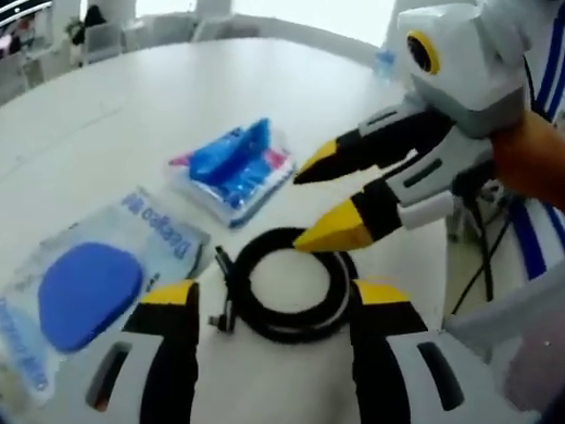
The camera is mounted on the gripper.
**Question:** How far off is the blue pad packet near (89, 296) from whoever took this picture, in cm?
**Answer:** 12.0 centimeters

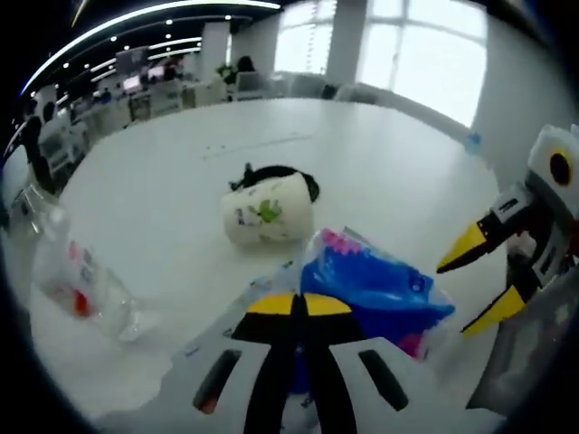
**Question:** How far off is pixel (420, 311) from whoever took this picture, in cm?
**Answer:** 10.1 centimeters

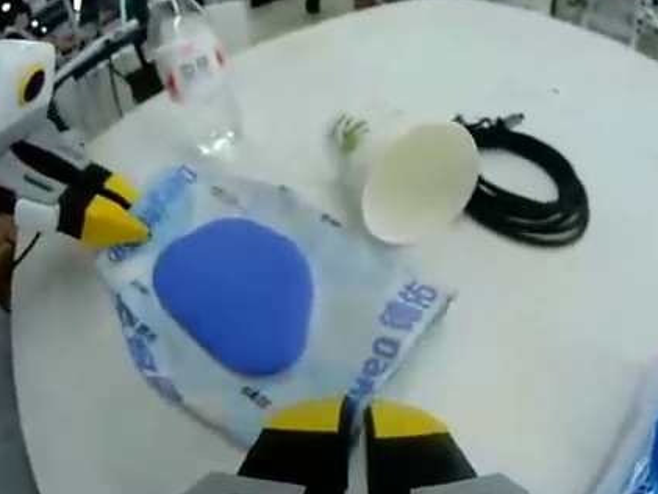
**Question:** How far off is pixel (522, 396) from whoever took this picture, in cm?
**Answer:** 11.9 centimeters

